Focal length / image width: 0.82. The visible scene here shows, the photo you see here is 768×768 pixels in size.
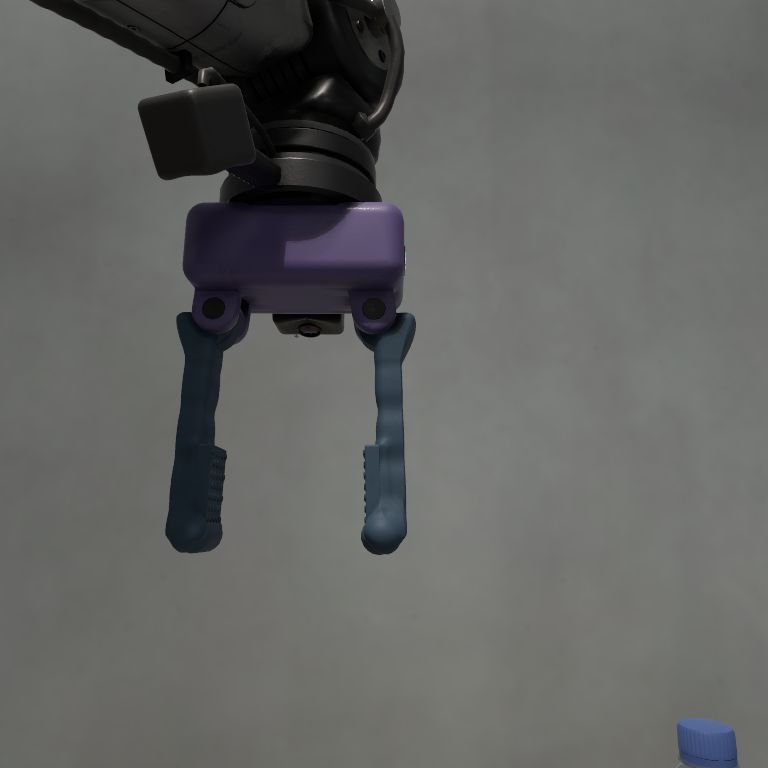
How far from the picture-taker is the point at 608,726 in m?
0.731

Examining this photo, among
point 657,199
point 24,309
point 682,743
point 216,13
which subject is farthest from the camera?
point 657,199

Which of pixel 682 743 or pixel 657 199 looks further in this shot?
pixel 657 199

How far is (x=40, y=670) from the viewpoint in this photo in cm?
71.9

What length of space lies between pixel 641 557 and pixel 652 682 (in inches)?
5.53

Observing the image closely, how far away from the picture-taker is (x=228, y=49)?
236mm

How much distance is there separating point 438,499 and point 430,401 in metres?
0.122

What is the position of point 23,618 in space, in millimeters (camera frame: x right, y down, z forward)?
(-412, 268, 730)

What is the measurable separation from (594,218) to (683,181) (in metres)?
0.142

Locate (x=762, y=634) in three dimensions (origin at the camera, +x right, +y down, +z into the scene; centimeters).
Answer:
(45.0, 29.8, 75.9)

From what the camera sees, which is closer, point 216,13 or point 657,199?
point 216,13

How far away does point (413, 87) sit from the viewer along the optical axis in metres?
0.901

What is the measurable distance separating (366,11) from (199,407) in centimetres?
17.4

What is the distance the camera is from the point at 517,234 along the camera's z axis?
859mm

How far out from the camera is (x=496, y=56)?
918 mm

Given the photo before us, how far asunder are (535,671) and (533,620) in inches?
2.20

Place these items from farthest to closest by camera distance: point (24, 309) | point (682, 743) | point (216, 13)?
point (24, 309) → point (682, 743) → point (216, 13)

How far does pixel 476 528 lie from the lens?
0.773 metres

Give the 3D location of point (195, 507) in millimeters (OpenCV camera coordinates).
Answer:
(-70, 46, 238)

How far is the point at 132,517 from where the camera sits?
759mm

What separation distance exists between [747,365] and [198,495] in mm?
806

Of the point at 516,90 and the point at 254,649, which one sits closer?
the point at 254,649

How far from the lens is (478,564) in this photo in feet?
2.505
